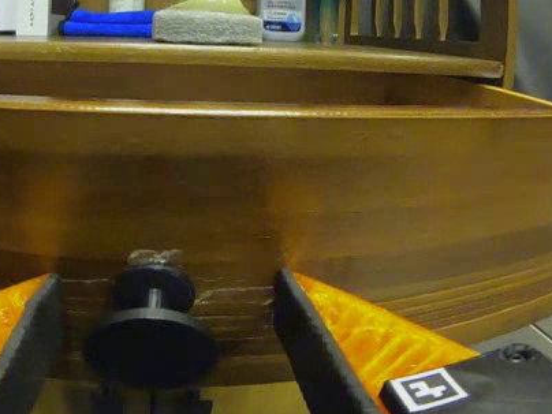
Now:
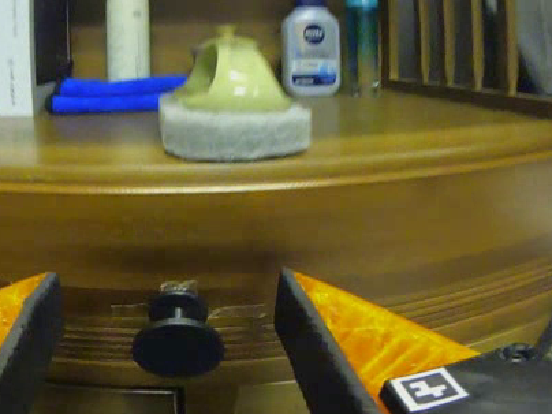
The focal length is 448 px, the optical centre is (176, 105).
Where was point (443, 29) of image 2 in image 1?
out of view
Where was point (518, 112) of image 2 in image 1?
[446, 53]
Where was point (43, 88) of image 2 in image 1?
[56, 16]
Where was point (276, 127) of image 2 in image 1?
[233, 24]
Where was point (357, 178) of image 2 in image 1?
[289, 61]
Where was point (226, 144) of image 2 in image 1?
[198, 32]
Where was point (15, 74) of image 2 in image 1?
[35, 2]
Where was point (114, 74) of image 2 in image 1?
[115, 9]
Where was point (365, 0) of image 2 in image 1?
out of view
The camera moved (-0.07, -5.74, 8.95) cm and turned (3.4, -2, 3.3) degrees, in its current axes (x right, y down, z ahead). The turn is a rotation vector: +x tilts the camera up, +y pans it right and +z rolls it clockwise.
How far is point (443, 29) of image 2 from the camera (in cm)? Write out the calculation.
In image 1: out of view, so can't triangulate
Depth by eye ≈ 38.4 cm
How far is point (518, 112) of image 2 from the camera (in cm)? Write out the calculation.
In image 1: (446, 53)
Lens distortion: too large to triangulate
Depth by eye ≈ 27.6 cm
